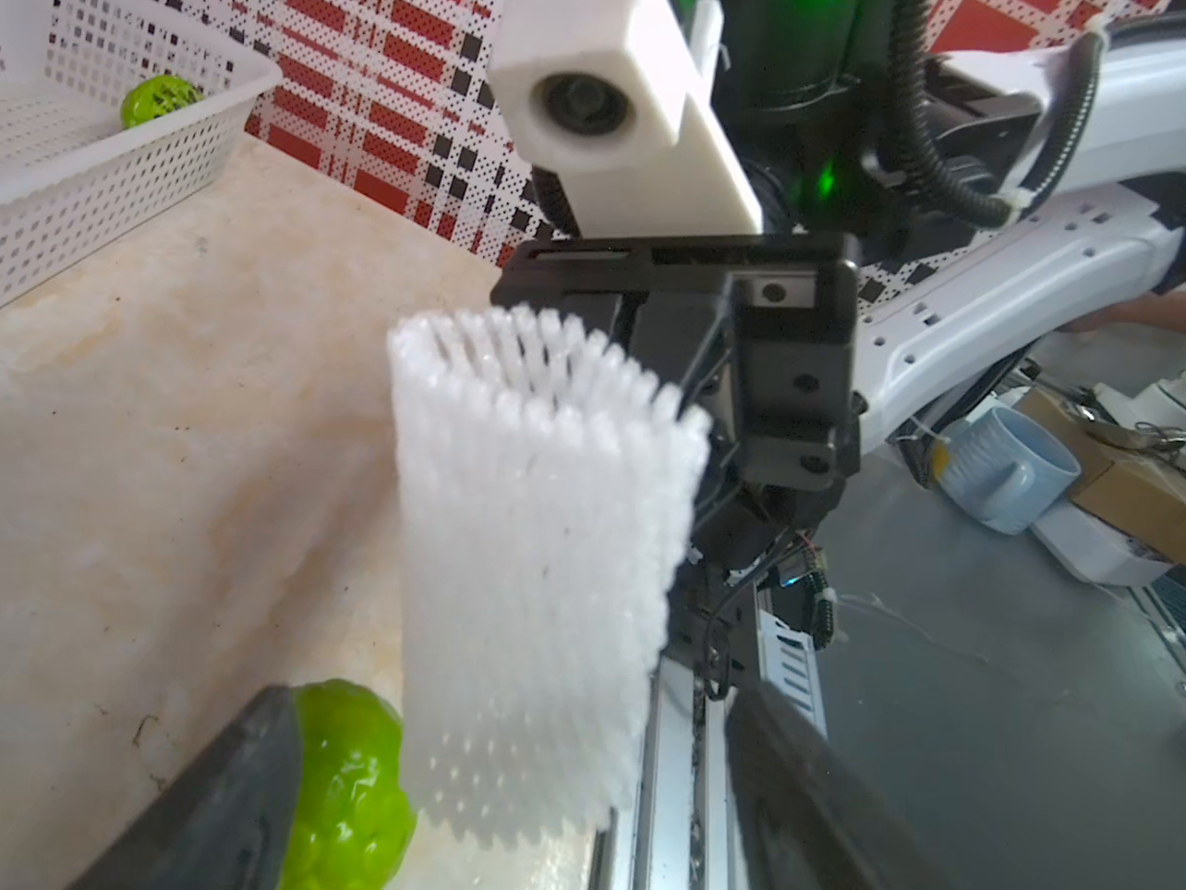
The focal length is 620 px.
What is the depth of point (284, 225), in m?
0.568
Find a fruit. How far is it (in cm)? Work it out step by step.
Pixel: (154, 95)
Endpoints: (121, 110), (190, 83)
Size in pixels = sqrt((190 - 121)**2 + (110 - 83)**2) = 74 px
True size ~ 5.7 cm
Distance = focal length * true size / size in pixels = 620 * 5.7 / 74 = 47.8 cm
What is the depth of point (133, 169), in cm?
41.6
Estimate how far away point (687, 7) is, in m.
0.129
